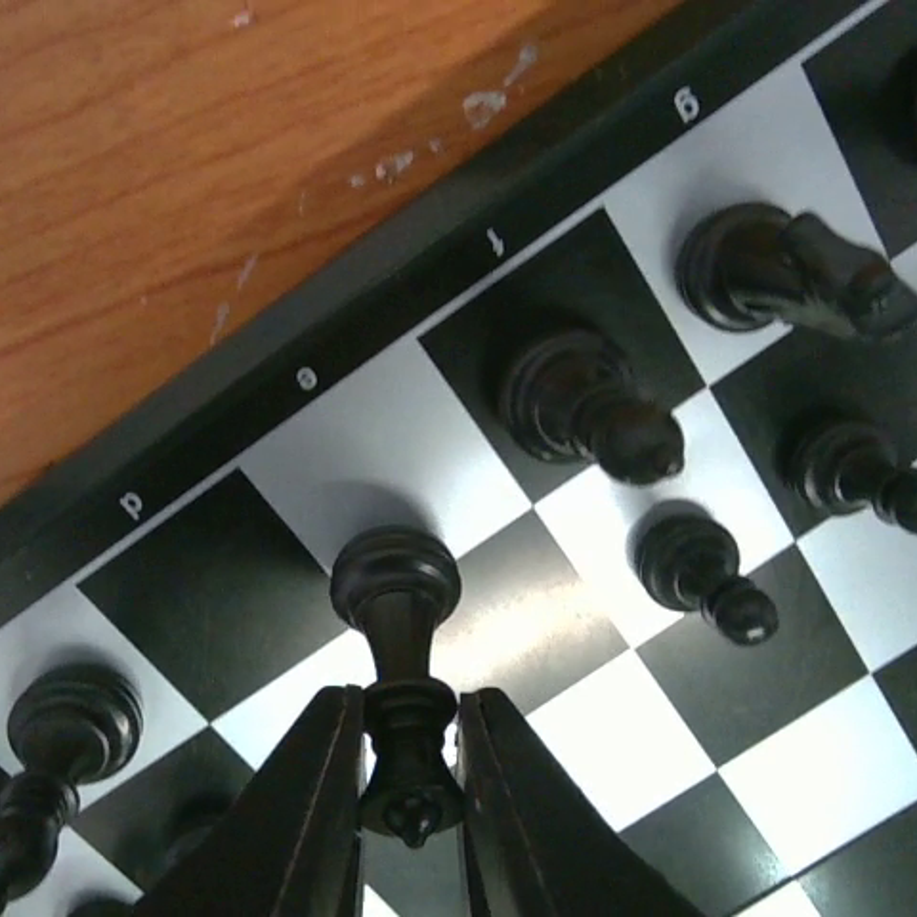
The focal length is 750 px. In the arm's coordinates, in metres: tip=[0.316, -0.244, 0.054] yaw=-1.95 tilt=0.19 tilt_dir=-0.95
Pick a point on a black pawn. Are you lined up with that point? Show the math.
Black pawn: pixel (686, 558)
Spot straight below the gripper: (397, 636)
Offset right in the picture ≈ 0.043 m
Offset up in the picture ≈ 0.015 m
Picture right, in the arm's axes = (cos(yaw), sin(yaw)) = (cos(-1.95), sin(-1.95)) = (-0.370, -0.929)
Picture up, in the arm's axes = (-sin(yaw), cos(yaw)) = (0.929, -0.370)
Move = offset right × picture right + offset up × picture up = 0.043 × (-0.370, -0.929) + 0.015 × (0.929, -0.370) = (-0.002, -0.045) m
Goal = tip + move = (0.316, -0.244) + (-0.002, -0.045) = (0.314, -0.289) m
Length of the move = √((-0.002)² + (-0.045)²) = 0.045 m
Lined up (within 0.02 m)? 0.045 ≥ 0.02, so no
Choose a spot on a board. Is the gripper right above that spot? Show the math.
Board: pixel (826, 772)
Spot straight below the gripper: (397, 636)
Offset right in the picture ≈ 0.078 m
Offset up in the picture ≈ -0.033 m
Picture right, in the arm's axes = (cos(yaw), sin(yaw)) = (cos(-1.95), sin(-1.95)) = (-0.370, -0.929)
Picture up, in the arm's axes = (-sin(yaw), cos(yaw)) = (0.929, -0.370)
Move = offset right × picture right + offset up × picture up = 0.078 × (-0.370, -0.929) + (-0.033) × (0.929, -0.370) = (-0.060, -0.060) m
Goal = tip + move = (0.316, -0.244) + (-0.060, -0.060) = (0.256, -0.304) m
Length of the move = √((-0.060)² + (-0.060)²) = 0.085 m
Lined up (within 0.02 m)? 0.085 ≥ 0.02, so no
